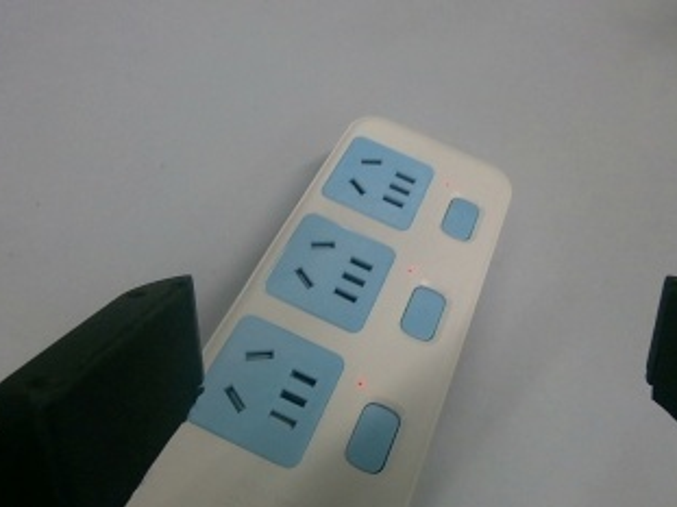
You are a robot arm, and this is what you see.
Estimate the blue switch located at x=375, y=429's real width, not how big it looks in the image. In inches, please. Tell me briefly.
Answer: The blue switch located at x=375, y=429 measures 0.4 inches across.
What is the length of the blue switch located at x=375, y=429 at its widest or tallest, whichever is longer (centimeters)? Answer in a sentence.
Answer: The true length of the blue switch located at x=375, y=429, not its pixel size, is 1.8 centimeters.
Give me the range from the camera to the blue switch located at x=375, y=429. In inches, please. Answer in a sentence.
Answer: From where the picture was taken, the blue switch located at x=375, y=429 is about 5.3 inches away.
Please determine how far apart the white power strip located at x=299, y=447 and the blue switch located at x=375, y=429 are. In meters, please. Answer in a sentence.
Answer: The actual distance between the white power strip located at x=299, y=447 and the blue switch located at x=375, y=429 is close to 0.022 meters.
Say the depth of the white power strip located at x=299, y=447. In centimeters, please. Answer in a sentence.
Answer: Seen from the camera, the white power strip located at x=299, y=447 lies at a depth of 12.9 centimeters.
